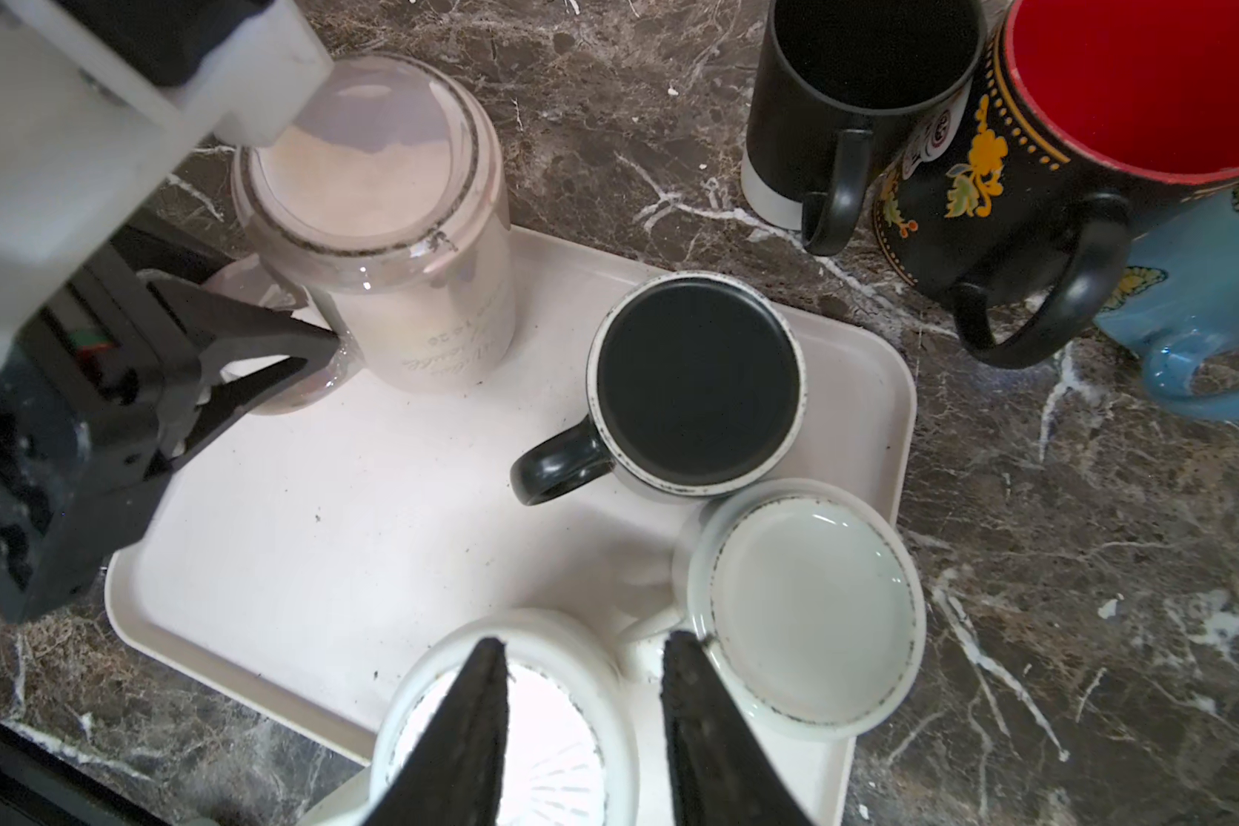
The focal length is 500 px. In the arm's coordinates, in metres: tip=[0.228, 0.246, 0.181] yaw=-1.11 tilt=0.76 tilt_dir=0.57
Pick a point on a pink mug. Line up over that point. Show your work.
Pink mug: at (399, 245)
Going straight down, the gripper lands at: (616, 580)
Offset right in the image ≈ -0.057 m
Offset up in the image ≈ 0.100 m
Image right, in the arm's axes = (cos(yaw), sin(yaw)) = (cos(-1.11), sin(-1.11)) = (0.445, -0.896)
Image up, in the arm's axes = (-sin(yaw), cos(yaw)) = (0.896, 0.445)
Move = offset right × image right + offset up × image up = -0.057 × (0.445, -0.896) + 0.100 × (0.896, 0.445) = (0.064, 0.096) m
New position = tip + move = (0.228, 0.246) + (0.064, 0.096) = (0.292, 0.342) m
Distance to move = √(0.064² + 0.096²) = 0.115 m
Lined up before moving (within 0.02 m)? 0.115 ≥ 0.02, so no
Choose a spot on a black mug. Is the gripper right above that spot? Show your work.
Black mug: at (695, 383)
Going straight down, the gripper lands at: (616, 580)
Offset right in the image ≈ 0.035 m
Offset up in the image ≈ 0.070 m
Image right, in the arm's axes = (cos(yaw), sin(yaw)) = (cos(-1.11), sin(-1.11)) = (0.445, -0.896)
Image up, in the arm's axes = (-sin(yaw), cos(yaw)) = (0.896, 0.445)
Move = offset right × image right + offset up × image up = 0.035 × (0.445, -0.896) + 0.070 × (0.896, 0.445) = (0.078, 0.000) m
New position = tip + move = (0.228, 0.246) + (0.078, 0.000) = (0.306, 0.246) m
Distance to move = √(0.078² + 0.000²) = 0.078 m
Lined up (within 0.02 m)? 0.078 ≥ 0.02, so no
